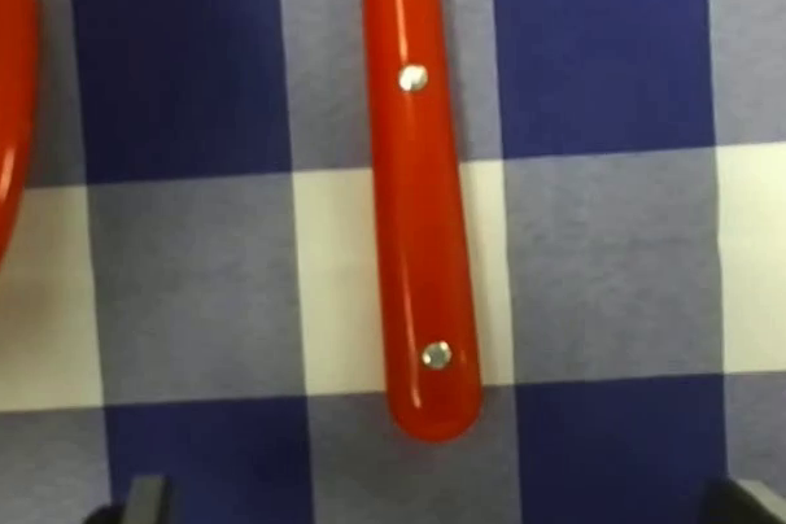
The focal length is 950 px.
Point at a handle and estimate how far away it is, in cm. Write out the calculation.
Position in the image: (435, 384)
Endpoints: (376, 208), (461, 200)
Span in the image = √((461 - 376)² + (208 - 200)²) = 85 px
True span ≈ 1.6 cm
Depth = focal length × true span / span in the image = 950 × 1.6 / 85 = 17.9 cm
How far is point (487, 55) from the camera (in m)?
0.181
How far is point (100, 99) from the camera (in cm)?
18.4
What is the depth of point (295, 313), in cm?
18.6
